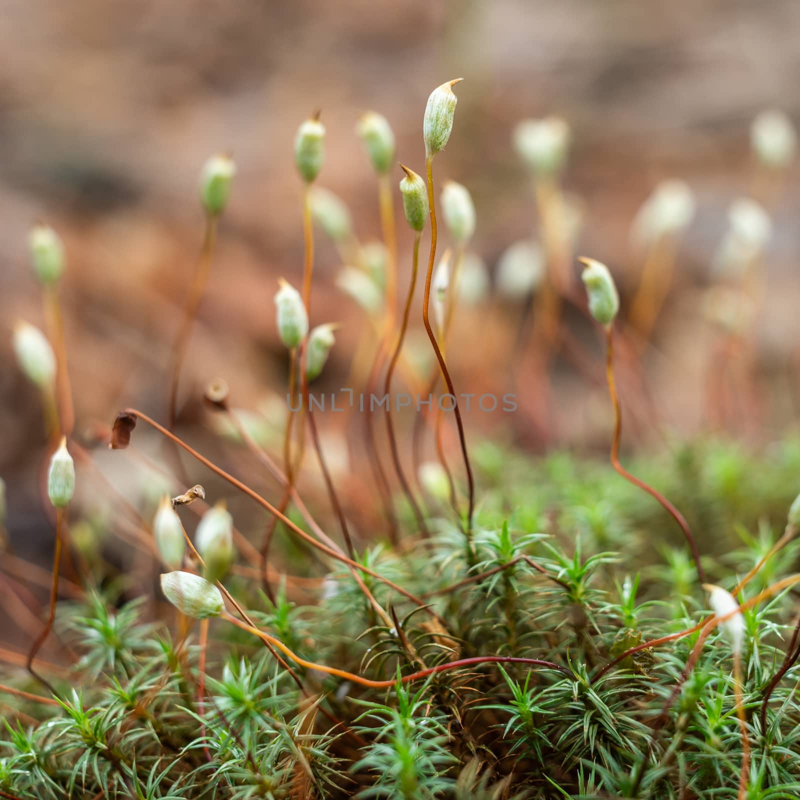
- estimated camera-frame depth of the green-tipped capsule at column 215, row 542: 6 cm
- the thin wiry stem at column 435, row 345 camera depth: 7 cm
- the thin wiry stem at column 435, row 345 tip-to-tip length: 3 cm
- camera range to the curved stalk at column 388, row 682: 6 cm
